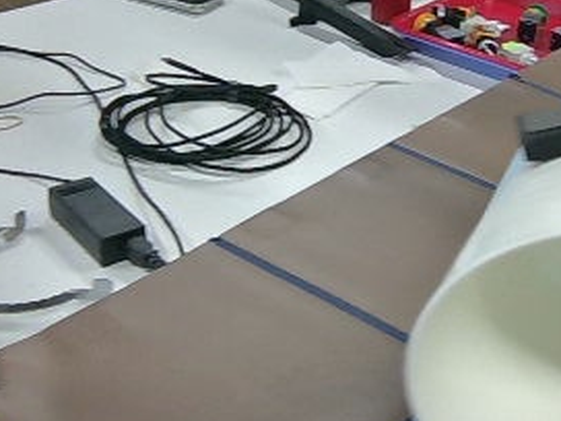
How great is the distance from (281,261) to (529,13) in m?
0.820

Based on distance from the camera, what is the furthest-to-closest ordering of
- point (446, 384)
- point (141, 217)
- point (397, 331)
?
point (141, 217) > point (397, 331) > point (446, 384)

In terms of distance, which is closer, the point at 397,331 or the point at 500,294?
the point at 500,294

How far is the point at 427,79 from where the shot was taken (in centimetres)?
126.3

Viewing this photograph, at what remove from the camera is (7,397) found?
63.2 centimetres

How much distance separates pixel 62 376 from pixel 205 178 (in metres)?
0.402

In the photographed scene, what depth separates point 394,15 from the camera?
1415mm

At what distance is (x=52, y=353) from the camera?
668 mm

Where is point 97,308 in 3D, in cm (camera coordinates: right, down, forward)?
(-12.6, 6.8, 71.0)

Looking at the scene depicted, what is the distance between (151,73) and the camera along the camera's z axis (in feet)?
4.060

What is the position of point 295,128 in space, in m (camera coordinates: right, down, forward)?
(0.018, -0.095, 1.124)

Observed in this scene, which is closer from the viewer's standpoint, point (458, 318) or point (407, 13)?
point (458, 318)

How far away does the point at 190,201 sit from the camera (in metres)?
0.983

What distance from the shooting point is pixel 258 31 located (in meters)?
1.375

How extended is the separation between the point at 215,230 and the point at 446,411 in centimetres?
73.3

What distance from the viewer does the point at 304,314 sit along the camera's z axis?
2.339 ft

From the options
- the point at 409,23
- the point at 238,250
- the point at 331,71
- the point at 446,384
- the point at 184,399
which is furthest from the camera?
the point at 409,23

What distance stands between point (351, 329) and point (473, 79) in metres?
0.647

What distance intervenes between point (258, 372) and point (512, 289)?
43.9 cm

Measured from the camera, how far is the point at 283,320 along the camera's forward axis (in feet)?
2.315

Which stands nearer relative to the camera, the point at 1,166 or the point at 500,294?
the point at 500,294

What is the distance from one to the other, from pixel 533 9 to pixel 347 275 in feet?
2.767

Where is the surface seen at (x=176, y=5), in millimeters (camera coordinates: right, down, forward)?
(-154, -305, 1439)
